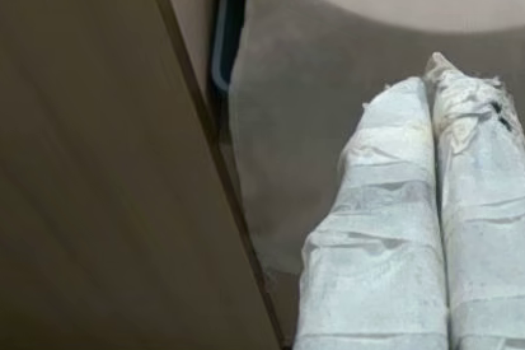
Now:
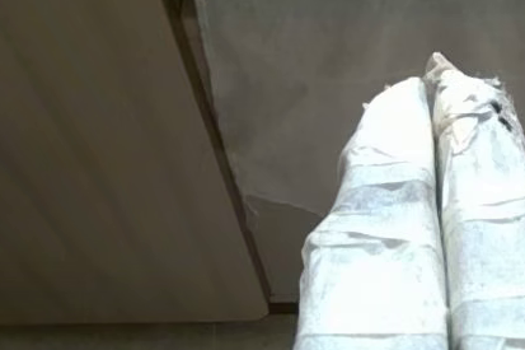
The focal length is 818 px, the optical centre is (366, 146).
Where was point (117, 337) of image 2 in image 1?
out of view
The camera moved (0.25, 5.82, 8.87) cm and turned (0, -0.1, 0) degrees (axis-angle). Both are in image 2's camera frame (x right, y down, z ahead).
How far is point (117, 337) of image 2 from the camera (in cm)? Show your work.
In image 1: out of view, so can't triangulate
Estimated depth ≈ 71.4 cm
